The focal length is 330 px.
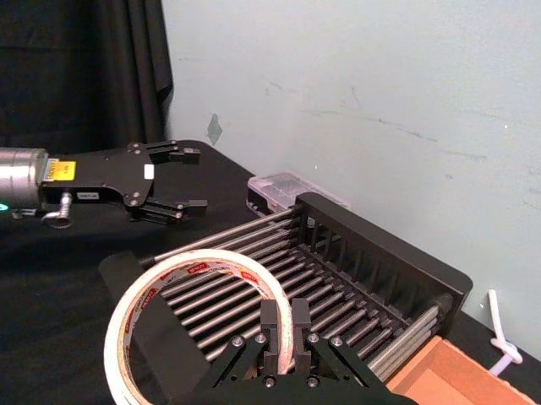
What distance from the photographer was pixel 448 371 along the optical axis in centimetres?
30.6

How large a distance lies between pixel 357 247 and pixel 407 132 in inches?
6.09

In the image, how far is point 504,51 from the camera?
308 millimetres

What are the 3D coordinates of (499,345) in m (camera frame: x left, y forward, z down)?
(-0.234, 0.341, 0.143)

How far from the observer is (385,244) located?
0.347 metres

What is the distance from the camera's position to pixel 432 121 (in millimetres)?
378

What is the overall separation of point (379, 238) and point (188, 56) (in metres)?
0.716

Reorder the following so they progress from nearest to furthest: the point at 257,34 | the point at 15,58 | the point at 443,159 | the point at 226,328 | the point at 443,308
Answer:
the point at 443,308
the point at 226,328
the point at 443,159
the point at 257,34
the point at 15,58

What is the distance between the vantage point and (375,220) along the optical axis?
47.8cm

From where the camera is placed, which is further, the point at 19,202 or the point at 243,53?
the point at 243,53

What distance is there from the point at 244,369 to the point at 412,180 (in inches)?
13.77

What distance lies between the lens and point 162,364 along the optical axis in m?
0.211

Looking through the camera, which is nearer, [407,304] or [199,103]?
[407,304]

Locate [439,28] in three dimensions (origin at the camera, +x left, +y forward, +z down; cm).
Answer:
(-17.7, 34.9, -19.0)

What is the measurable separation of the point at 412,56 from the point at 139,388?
44.0 centimetres

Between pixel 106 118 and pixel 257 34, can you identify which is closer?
pixel 257 34

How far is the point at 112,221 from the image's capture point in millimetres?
512

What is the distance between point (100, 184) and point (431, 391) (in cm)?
36.4

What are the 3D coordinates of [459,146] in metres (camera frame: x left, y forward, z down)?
(-0.204, 0.360, -0.067)

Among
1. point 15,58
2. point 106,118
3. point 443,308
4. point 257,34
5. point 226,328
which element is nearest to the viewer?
point 443,308

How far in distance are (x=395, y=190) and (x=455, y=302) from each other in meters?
0.184

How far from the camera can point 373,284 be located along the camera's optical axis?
0.371 meters

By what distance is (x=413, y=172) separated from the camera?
0.412 metres
